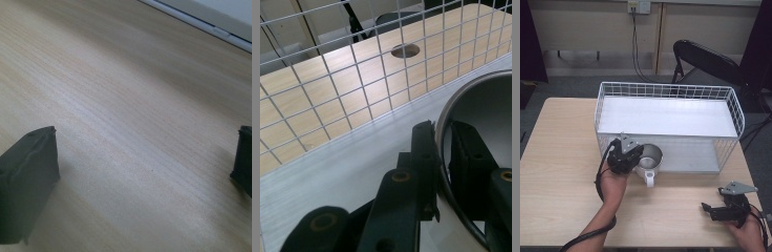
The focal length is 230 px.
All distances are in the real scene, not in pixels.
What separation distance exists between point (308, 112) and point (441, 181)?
255 mm

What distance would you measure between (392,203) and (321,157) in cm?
18.6

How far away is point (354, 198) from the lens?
0.652 ft

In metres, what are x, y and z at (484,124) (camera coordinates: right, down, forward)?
(0.072, -0.001, 0.159)

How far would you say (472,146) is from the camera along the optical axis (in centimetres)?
8.2

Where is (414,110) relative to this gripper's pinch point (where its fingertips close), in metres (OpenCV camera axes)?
(0.007, -0.025, 0.147)

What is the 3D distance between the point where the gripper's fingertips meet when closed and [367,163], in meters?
0.121

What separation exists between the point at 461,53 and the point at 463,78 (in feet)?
0.278

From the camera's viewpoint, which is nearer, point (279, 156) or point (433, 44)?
point (279, 156)

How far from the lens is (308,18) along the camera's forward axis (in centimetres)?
150.1

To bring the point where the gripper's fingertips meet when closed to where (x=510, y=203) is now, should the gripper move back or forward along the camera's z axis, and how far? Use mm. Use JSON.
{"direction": "back", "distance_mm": 56}

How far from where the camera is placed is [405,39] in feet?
1.339

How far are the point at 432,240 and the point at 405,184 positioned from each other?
0.115m

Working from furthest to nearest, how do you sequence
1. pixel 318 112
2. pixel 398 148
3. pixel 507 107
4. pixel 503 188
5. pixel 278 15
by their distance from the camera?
pixel 278 15 → pixel 318 112 → pixel 398 148 → pixel 507 107 → pixel 503 188

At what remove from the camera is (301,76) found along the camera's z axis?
0.371 m

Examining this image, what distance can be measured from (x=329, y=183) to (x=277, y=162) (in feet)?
0.258

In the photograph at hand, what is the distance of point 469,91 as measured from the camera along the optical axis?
0.457 feet

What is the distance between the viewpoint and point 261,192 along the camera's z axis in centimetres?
21.8

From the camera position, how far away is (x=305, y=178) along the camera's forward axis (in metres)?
0.220

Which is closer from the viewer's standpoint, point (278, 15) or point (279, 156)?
point (279, 156)

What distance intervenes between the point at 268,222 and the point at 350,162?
7.9cm

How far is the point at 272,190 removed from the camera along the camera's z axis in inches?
8.56

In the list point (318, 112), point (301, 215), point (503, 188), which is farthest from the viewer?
point (318, 112)

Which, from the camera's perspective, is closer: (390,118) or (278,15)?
(390,118)

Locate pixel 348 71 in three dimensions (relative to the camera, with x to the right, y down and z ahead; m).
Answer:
(-0.055, -0.082, 0.356)

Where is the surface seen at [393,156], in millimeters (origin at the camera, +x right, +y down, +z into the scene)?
(8, 29, 220)

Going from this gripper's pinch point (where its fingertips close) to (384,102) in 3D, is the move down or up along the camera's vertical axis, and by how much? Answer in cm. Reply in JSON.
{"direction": "up", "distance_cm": 3.7}
